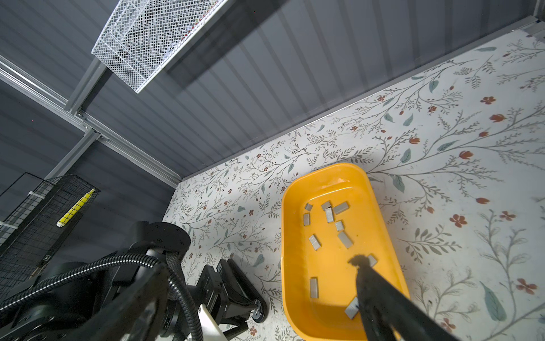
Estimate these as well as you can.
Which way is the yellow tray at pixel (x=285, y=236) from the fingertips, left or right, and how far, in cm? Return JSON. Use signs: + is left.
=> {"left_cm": -4.5}
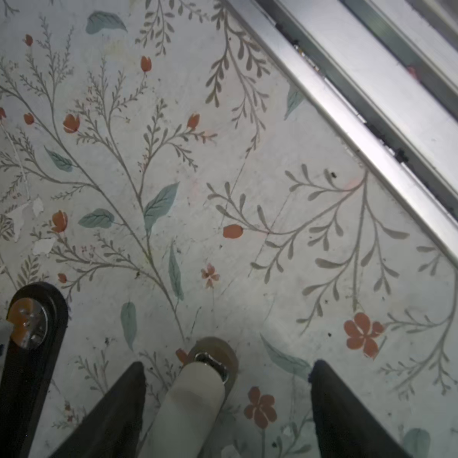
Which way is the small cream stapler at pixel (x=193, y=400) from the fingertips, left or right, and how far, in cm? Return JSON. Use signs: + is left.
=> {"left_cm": 1.3}
